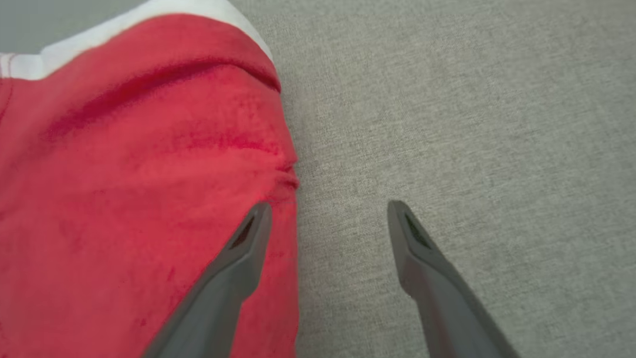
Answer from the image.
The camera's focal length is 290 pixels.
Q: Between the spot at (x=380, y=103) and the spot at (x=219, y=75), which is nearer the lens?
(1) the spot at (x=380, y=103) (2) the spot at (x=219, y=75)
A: (2)
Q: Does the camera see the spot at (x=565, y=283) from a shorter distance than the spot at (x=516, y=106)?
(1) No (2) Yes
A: (2)
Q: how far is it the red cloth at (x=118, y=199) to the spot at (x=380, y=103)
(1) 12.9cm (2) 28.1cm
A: (1)
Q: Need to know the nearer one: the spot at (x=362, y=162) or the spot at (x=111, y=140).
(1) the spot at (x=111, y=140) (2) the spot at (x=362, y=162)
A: (1)
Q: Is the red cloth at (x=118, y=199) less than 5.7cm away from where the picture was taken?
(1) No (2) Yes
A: (1)
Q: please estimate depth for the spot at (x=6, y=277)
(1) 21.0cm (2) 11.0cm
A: (2)
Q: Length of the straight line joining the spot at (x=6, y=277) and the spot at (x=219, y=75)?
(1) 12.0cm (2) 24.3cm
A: (1)
